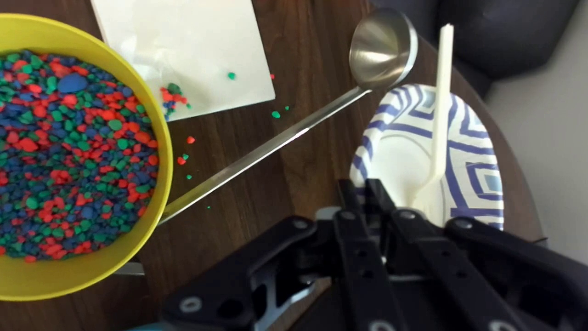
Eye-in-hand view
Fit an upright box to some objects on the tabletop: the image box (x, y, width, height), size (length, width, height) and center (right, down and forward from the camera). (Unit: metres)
1. metal ladle: [158, 9, 260, 216], [0.250, 0.055, 0.046], [0.000, -0.027, 0.281] m

